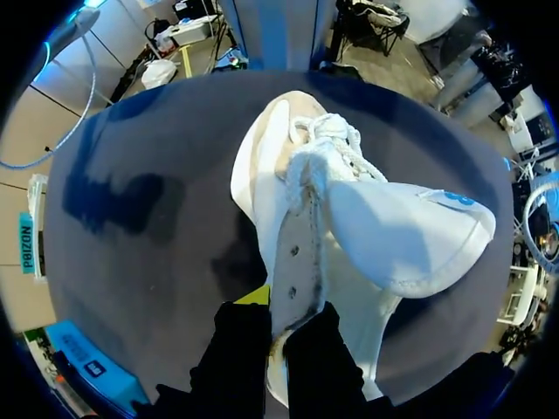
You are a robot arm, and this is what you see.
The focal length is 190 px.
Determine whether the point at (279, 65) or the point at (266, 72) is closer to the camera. the point at (266, 72)
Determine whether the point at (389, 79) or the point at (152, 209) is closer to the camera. the point at (152, 209)
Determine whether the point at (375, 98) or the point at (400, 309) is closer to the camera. the point at (400, 309)
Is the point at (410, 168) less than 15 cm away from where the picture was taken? no
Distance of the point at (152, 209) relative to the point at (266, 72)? 27.4 cm
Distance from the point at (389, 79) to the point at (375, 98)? 148.9 cm
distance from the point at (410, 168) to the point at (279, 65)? 54.3 cm
